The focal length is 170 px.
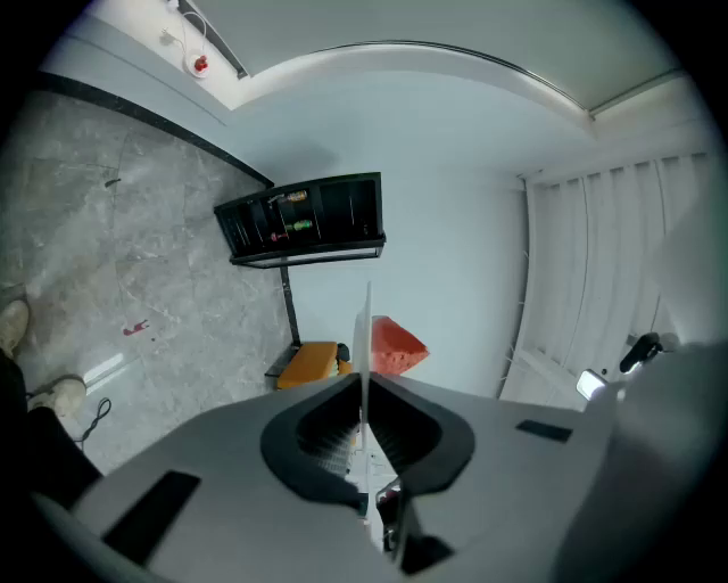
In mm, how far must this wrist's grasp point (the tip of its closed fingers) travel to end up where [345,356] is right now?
1746

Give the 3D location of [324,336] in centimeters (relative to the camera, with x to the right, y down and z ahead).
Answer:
(-43.7, 50.7, 182.4)

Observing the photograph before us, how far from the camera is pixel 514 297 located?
1546 millimetres

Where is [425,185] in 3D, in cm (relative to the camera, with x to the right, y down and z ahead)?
(58.2, -100.1, 143.0)

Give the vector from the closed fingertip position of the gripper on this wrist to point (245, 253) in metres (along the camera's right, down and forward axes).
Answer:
(-0.842, -0.313, 0.936)

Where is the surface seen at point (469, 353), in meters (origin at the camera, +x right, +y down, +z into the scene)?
(1.184, 0.716, 1.707)

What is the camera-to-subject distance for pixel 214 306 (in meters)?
0.890

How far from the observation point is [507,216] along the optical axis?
1.398m

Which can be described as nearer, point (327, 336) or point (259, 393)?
point (259, 393)

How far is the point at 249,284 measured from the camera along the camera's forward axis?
4.098 ft

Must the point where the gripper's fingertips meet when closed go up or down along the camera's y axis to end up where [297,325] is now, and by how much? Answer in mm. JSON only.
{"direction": "down", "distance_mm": 335}

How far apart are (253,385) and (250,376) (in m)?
0.082

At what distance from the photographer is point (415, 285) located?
162.1cm

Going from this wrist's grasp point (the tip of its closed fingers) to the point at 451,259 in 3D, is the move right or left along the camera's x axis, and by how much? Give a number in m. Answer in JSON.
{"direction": "right", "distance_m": 0.827}

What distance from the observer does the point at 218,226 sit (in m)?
0.918

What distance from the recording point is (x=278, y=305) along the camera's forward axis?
1.644m

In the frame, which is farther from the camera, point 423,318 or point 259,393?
point 423,318

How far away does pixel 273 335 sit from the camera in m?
1.528

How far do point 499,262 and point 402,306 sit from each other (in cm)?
113.6

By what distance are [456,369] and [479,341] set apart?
421 mm

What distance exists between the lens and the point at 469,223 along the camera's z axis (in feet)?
4.800

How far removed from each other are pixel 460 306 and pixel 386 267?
0.865 meters

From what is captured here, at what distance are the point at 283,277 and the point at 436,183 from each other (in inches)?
70.81

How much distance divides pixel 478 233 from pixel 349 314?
5.026ft
